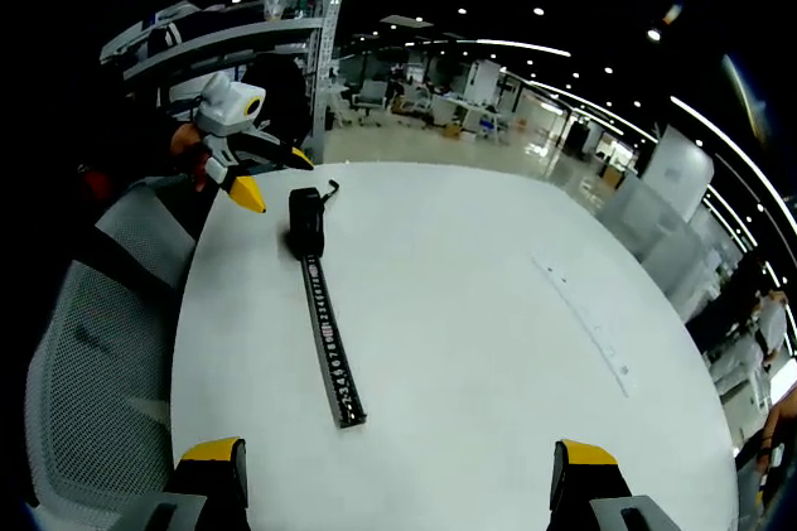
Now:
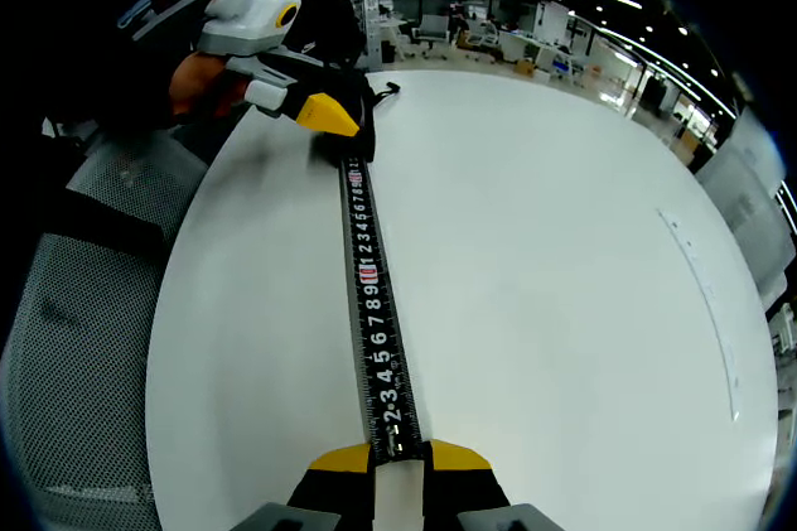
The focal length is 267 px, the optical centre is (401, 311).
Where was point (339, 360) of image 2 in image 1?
[318, 376]
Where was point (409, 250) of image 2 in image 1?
[350, 316]
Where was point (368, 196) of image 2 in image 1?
[323, 283]
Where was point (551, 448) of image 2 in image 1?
[445, 415]
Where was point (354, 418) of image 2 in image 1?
[330, 405]
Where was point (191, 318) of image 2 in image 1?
[213, 358]
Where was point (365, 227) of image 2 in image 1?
[322, 304]
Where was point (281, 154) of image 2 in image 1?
[260, 246]
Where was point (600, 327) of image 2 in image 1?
[471, 348]
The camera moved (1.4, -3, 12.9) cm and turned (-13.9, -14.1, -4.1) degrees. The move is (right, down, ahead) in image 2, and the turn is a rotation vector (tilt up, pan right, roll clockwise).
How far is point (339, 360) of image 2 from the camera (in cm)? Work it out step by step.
In image 1: (318, 376)
Lens distortion: small
With the camera's turn undone = (318, 376) rotated by (13.9, 14.1, 4.1) degrees = (386, 305)
Parallax in y = 305 - 360 = -55 px
Pixels from centre = 305 - 311 = -6 px
Depth = (focal length · move down - pixels from centre · move ahead) / parallax = (267 · (-3) - (-6) · 12.9) / (-55) = (-801 - (-77.4)) / (-55) = -723.6 / (-55) = 13.2 cm
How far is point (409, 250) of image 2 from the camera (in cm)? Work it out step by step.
In image 1: (350, 316)
Lens distortion: small
With the camera's turn undone = (350, 316) rotated by (13.9, 14.1, 4.1) degrees = (418, 249)
Parallax in x = 418 - 409 = 9 px, too small to triangulate
Estimated depth ≈ 17.0 cm
